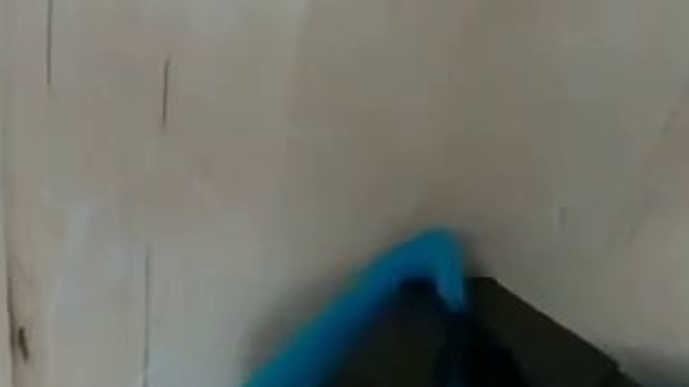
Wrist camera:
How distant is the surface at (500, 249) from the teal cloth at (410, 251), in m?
around 0.013 m
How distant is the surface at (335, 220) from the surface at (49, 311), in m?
around 0.050 m
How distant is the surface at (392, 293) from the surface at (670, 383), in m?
around 0.047 m
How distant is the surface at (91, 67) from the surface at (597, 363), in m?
around 0.076 m
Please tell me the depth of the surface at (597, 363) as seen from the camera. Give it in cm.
around 7.3 cm
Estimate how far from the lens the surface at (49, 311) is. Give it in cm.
around 11.8 cm
